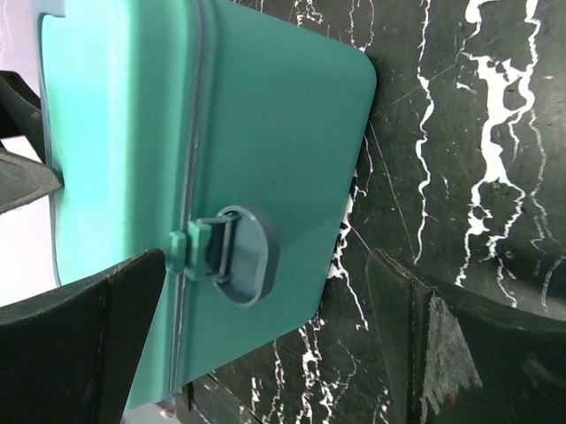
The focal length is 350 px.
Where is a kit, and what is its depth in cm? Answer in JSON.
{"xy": [265, 115], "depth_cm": 16.1}
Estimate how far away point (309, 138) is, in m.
0.19
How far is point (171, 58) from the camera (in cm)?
12.5
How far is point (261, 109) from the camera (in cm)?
15.8
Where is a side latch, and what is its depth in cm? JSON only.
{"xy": [221, 252], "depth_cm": 16.5}
